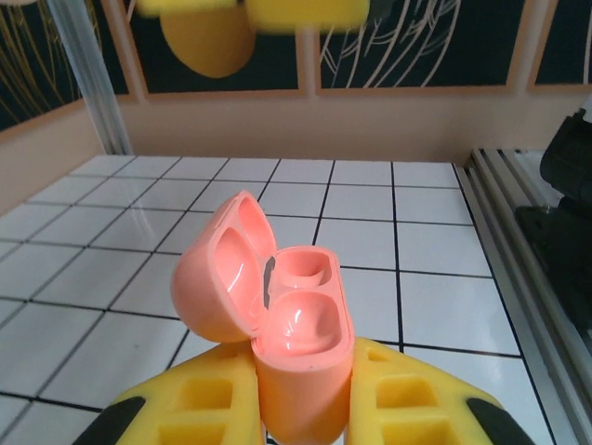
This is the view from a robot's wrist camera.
Operator: Is the camera closer to point [222, 27] than to the coral-pink charging case @ [297, 325]?
Robot: No.
Operator: Is the camera closer to point [465, 241] than to point [48, 155]?
Robot: Yes.
Operator: Is the camera closer to point [438, 101] than to point [555, 297]?
Robot: No.
Operator: Is the camera closer to point [77, 44] than to point [322, 395]?
Robot: No.
Operator: I'd like to know the distance between point [465, 241] and the coral-pink charging case @ [297, 325]. Use cm.
Robot: 41.6 cm.
Operator: distance point [322, 395] and point [77, 44]
Use cm.
Robot: 82.7 cm.
